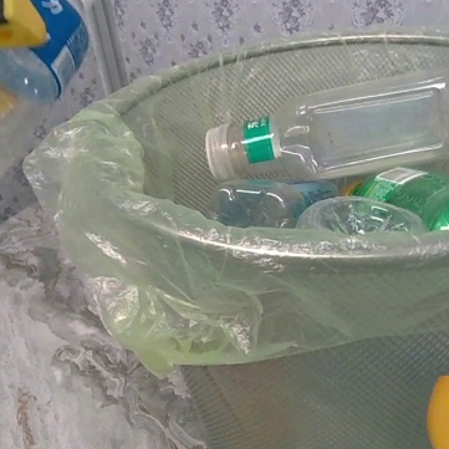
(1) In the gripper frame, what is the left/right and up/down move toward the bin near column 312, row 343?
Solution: 4.9 cm right / 5.4 cm down
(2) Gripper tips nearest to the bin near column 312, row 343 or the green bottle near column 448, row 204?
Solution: the bin
